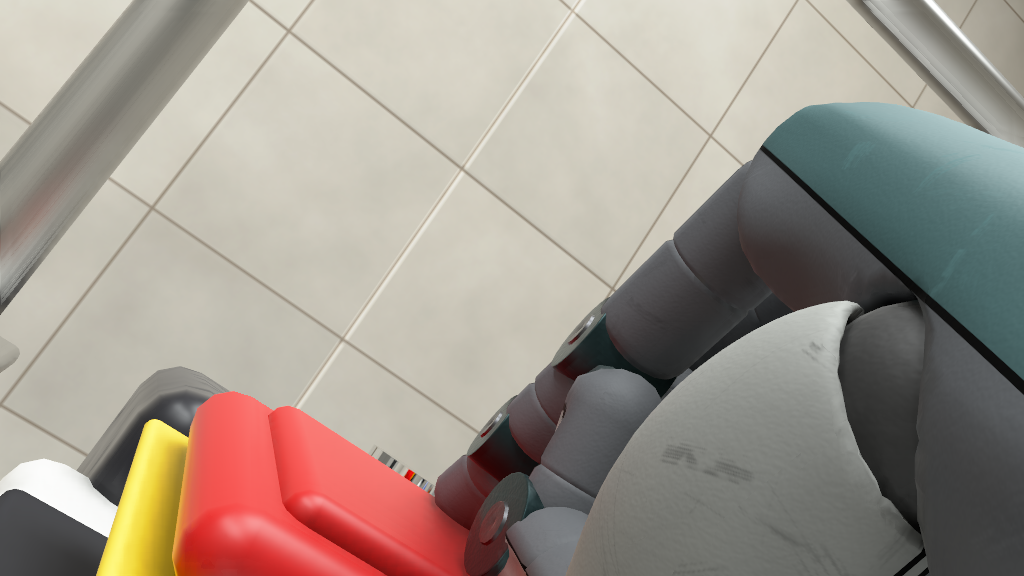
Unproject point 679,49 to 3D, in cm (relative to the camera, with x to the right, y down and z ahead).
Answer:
(26.5, -37.7, 147.2)

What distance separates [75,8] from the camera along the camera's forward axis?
115.9 cm

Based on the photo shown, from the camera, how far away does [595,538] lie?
9.7cm

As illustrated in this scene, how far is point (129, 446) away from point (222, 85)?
37.87 inches

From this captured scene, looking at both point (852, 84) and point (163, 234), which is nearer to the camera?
point (163, 234)

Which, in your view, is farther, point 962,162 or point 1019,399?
point 962,162

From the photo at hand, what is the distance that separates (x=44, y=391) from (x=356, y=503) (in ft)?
3.836

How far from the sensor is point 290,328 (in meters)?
1.262

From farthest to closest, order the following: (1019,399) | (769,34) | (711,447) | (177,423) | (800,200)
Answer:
(769,34) > (177,423) > (800,200) > (711,447) > (1019,399)

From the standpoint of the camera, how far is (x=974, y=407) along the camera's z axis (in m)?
0.068

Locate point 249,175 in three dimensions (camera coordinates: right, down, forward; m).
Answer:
(-0.350, -0.150, 1.239)

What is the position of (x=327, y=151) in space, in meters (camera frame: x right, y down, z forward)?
(-0.253, -0.187, 1.275)

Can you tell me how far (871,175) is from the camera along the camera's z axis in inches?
3.97

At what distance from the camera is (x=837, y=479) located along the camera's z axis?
0.261 feet

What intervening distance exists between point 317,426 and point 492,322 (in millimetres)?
1202

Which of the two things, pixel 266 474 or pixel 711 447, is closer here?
pixel 711 447

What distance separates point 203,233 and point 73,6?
0.319 meters

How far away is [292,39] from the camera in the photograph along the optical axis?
1255 millimetres

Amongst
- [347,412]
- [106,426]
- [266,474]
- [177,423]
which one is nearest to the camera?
[266,474]

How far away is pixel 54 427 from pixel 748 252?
121.5 cm

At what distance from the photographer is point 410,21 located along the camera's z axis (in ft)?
4.309

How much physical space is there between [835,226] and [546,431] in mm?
69

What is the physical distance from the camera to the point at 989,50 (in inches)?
67.22
